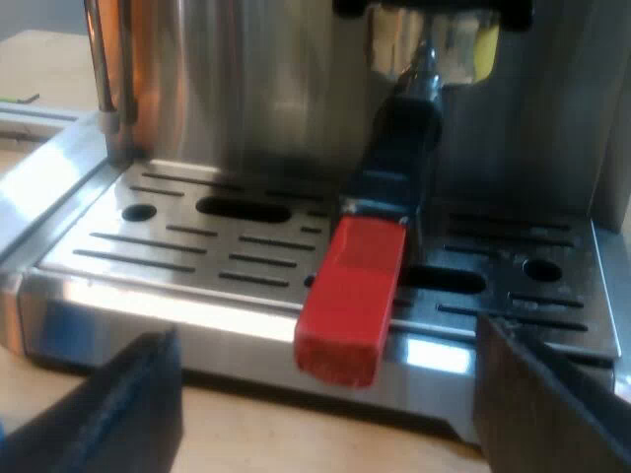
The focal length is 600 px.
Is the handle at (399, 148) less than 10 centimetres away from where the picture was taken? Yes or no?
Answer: No
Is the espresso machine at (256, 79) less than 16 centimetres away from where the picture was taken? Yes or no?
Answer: No
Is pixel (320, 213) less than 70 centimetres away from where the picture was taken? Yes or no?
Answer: Yes
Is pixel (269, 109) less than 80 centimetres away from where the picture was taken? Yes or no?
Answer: Yes
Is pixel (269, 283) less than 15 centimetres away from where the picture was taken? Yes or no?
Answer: No
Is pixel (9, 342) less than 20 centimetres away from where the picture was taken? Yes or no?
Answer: No
